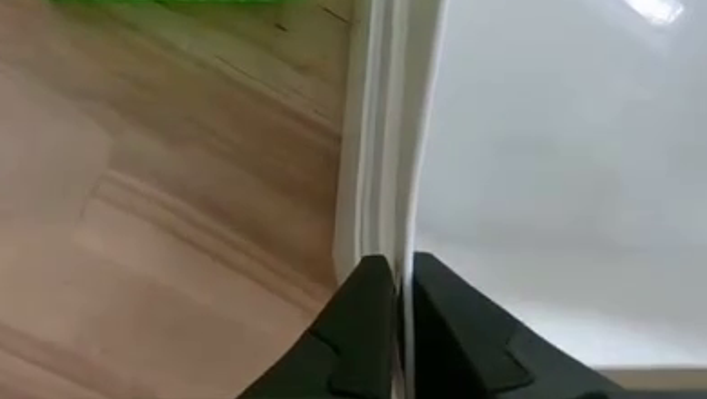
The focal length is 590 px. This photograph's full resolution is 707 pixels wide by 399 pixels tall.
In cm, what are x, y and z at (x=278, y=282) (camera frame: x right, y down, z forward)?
(-2.8, 3.1, 22.2)

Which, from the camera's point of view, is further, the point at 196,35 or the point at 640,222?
the point at 640,222

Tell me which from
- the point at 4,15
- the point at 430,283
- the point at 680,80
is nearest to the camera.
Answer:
the point at 430,283

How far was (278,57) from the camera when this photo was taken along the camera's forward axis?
22.0 cm

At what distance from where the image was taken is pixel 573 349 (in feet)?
0.762

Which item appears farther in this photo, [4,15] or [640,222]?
[640,222]

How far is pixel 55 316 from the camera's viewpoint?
211mm

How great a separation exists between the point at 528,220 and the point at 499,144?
3.3 centimetres

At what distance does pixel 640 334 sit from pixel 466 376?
0.672 feet

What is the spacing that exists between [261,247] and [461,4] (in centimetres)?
11.7

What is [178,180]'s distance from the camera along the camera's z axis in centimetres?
21.6

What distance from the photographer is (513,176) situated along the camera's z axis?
231 millimetres

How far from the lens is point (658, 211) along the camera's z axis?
0.242m

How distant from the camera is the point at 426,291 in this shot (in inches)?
3.41

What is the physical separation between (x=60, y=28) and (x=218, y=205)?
0.086m

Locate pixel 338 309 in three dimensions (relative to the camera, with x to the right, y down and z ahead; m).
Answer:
(-0.002, 0.015, 0.080)

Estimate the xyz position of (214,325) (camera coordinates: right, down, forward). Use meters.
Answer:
(-0.052, 0.047, 0.219)

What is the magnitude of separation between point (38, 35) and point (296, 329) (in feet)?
0.470

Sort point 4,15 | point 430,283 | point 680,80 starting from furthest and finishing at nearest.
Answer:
point 680,80, point 4,15, point 430,283

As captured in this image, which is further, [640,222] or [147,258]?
[640,222]

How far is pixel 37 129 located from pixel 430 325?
184 mm

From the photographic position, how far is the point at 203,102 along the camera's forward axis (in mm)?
217

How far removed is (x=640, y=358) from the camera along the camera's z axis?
23.8 centimetres
